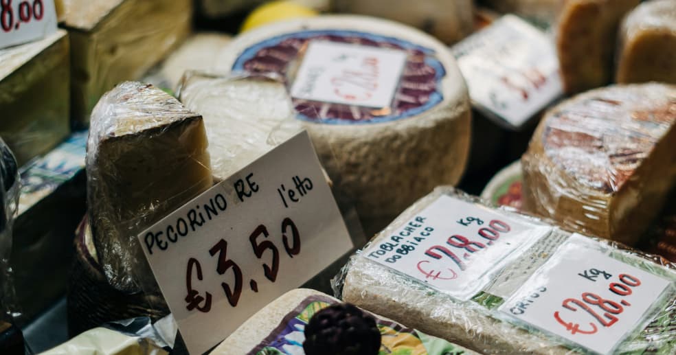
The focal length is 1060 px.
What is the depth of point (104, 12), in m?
0.745
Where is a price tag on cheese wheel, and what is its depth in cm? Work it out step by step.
Location: (454, 244)
Edges: (362, 254), (550, 229)
Apparent size = sqrt((550 - 362)^2 + (254 - 229)^2) = 190 px
True size: about 10.8 cm
Distance from the camera = focal length * true size / apparent size = 1060 * 10.8 / 190 = 60.3 cm
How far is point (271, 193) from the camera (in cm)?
59.6
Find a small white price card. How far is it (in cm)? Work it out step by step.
Location: (245, 242)
Edges: (169, 306), (323, 176)
Apparent size = sqrt((323 - 169)^2 + (306 - 176)^2) = 202 px
True size: about 11.2 cm
Distance from the camera = focal length * true size / apparent size = 1060 * 11.2 / 202 = 58.8 cm
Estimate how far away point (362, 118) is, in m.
0.735
